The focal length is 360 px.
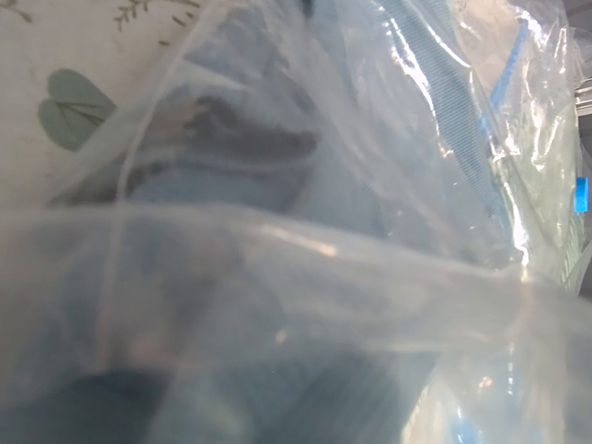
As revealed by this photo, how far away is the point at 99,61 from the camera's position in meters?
0.095

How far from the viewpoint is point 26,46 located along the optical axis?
3.32 inches

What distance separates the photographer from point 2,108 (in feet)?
0.264

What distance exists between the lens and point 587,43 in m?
0.469

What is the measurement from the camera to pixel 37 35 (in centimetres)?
8.6

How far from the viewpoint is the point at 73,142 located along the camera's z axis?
0.295 feet

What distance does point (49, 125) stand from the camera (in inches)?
3.40
